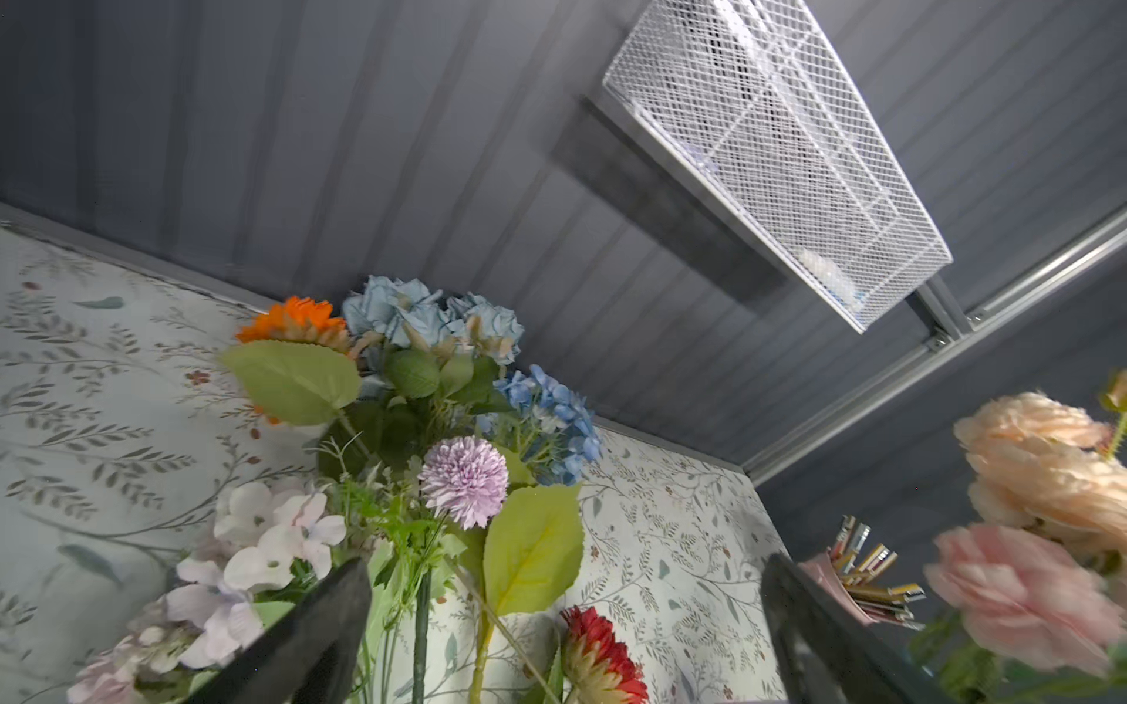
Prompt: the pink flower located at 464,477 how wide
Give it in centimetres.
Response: Around 6.5 cm across.

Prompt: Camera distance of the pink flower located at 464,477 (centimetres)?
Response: I'd say 27.9 cm.

